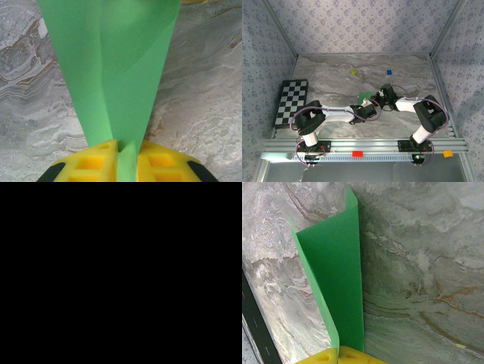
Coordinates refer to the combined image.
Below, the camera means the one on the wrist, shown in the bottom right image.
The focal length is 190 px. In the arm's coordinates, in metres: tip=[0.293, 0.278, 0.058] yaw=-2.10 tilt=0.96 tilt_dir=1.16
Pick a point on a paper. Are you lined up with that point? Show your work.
Paper: at (334, 275)
Going straight down, the gripper lands at: (392, 322)
Offset right in the picture ≈ -0.024 m
Offset up in the picture ≈ 0.029 m
Picture right, in the arm's axes = (cos(yaw), sin(yaw)) = (cos(-2.10), sin(-2.10)) = (-0.505, -0.863)
Picture up, in the arm's axes = (-sin(yaw), cos(yaw)) = (0.863, -0.505)
Move = offset right · picture right + offset up · picture up = -0.024 · (-0.505, -0.863) + 0.029 · (0.863, -0.505) = (0.037, 0.006) m
Target = tip + move = (0.293, 0.278) + (0.037, 0.006) = (0.330, 0.284) m
Length of the move = √(0.037² + 0.006²) = 0.037 m
Lined up (within 0.02 m)? 0.037 ≥ 0.02, so no
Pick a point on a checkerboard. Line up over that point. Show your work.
Checkerboard: at (242, 299)
Going straight down, the gripper lands at: (392, 322)
Offset right in the picture ≈ -0.407 m
Offset up in the picture ≈ -0.190 m (as if seen from straight overhead; perspective puts the point's pixel above the landing spot)
Picture right, in the arm's axes = (cos(yaw), sin(yaw)) = (cos(-2.10), sin(-2.10)) = (-0.505, -0.863)
Picture up, in the arm's axes = (-sin(yaw), cos(yaw)) = (0.863, -0.505)
Move = offset right · picture right + offset up · picture up = -0.407 · (-0.505, -0.863) + (-0.190) · (0.863, -0.505) = (0.042, 0.447) m
Target = tip + move = (0.293, 0.278) + (0.042, 0.447) = (0.335, 0.725) m
Length of the move = √(0.042² + 0.447²) = 0.449 m
Already lined up (within 0.02 m)? 0.449 ≥ 0.02, so no
